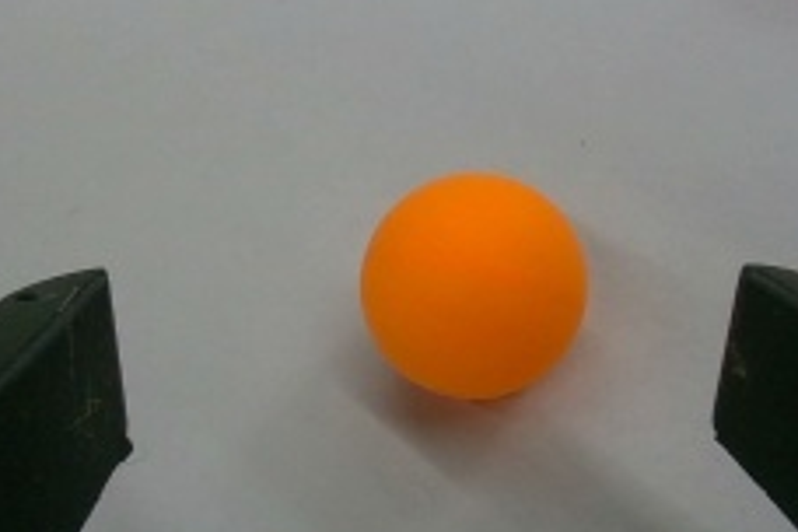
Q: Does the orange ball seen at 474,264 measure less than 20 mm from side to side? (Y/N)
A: N
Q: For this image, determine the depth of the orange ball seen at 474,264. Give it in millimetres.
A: roughly 123 mm
